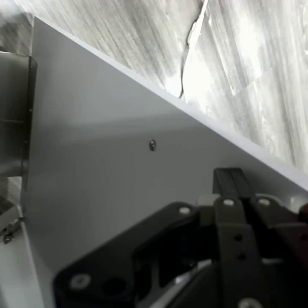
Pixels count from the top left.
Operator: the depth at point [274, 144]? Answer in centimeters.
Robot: Depth: 141.8 centimeters.
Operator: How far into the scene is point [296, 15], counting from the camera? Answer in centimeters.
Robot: Maybe 113.5 centimeters.
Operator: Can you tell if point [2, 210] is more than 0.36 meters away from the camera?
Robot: yes
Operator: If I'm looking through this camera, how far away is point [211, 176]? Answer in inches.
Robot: 6.9 inches, roughly.
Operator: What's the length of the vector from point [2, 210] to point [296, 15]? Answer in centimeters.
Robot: About 117.8 centimeters.
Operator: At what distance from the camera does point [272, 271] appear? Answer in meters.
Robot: It's 0.090 meters away.
